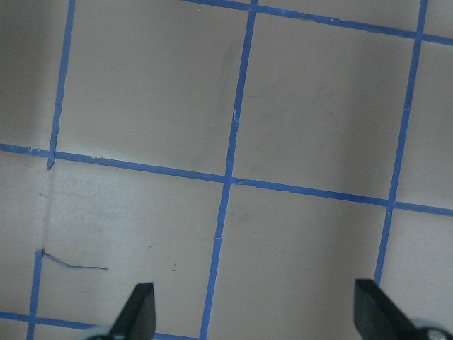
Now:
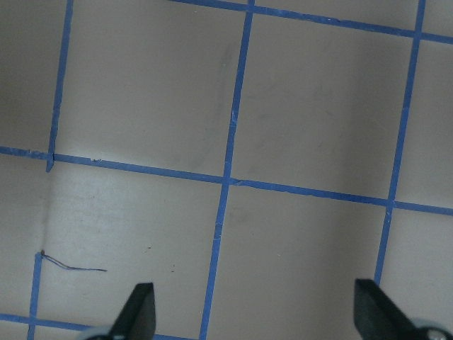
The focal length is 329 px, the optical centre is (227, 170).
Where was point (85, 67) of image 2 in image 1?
[88, 65]
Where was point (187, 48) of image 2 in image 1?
[189, 47]
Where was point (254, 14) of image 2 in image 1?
[257, 14]
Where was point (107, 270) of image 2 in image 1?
[107, 269]
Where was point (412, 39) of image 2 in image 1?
[413, 40]
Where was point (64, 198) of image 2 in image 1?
[65, 196]
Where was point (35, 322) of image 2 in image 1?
[35, 320]
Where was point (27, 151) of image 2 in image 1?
[28, 148]
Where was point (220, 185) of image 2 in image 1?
[222, 184]
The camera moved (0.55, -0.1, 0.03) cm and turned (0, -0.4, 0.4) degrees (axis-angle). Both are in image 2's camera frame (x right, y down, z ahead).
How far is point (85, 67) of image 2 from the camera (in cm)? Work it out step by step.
Match in image 1: (88, 65)
Lens distortion: small
With the camera's turn undone = (88, 65) rotated by (0, 0.4, -0.4) degrees = (90, 66)
Disparity in x = 90 - 85 = 5 px, too small to triangulate
Depth ≈ 45.0 cm
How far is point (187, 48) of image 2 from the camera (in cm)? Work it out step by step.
Match in image 1: (189, 47)
Lens distortion: small
With the camera's turn undone = (189, 47) rotated by (0, 0.4, -0.4) degrees = (190, 47)
Disparity in x = 190 - 187 = 3 px, too small to triangulate
Depth ≈ 45.2 cm
